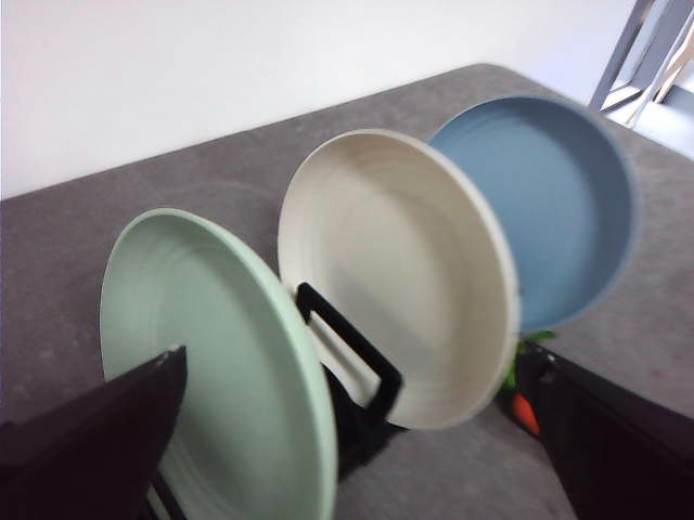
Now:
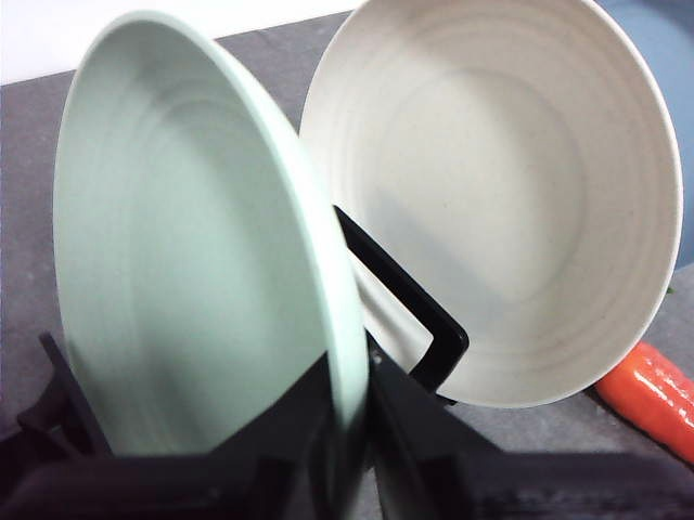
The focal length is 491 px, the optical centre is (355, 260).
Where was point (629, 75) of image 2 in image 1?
[478, 205]
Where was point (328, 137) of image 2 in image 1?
[301, 230]
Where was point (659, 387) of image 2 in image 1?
hidden
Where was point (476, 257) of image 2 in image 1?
[408, 317]
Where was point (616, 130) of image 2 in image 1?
[477, 236]
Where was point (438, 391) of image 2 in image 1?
[386, 418]
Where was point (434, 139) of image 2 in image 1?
[375, 233]
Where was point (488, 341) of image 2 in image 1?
[420, 378]
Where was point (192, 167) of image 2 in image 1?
[207, 270]
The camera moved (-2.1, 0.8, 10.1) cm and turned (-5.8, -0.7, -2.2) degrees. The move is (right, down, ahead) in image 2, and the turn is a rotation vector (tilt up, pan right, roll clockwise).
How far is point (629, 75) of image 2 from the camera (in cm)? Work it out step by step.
In image 1: (478, 205)
Lens distortion: small
Without the rotation = (478, 205) rotated by (5.8, 0.7, 2.2) degrees = (489, 159)
Disparity in x = 489 - 629 = -140 px
Pixels from centre = 489 - 355 = 134 px
Depth = (focal length × move right - pixels from centre × move ahead) / disparity = (491 × (-2.1) - 134 × 10.1) / (-140) = (-1031.1 - 1353.4) / (-140) = -2384.5 / (-140) = 17.0 cm
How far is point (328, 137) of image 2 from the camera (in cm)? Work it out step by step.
In image 1: (301, 230)
Lens distortion: small
Without the rotation = (301, 230) rotated by (5.8, 0.7, 2.2) degrees = (309, 178)
Disparity in y = 178 - 137 = 41 px
Pixels from centre = 178 - 260 = -82 px
Depth = (focal length × move down - pixels from centre × move ahead) / disparity = (491 × 0.8 - (-82) × 10.1) / 41 = (392.8 - (-828.2)) / 41 = 1221 / 41 = 29.8 cm
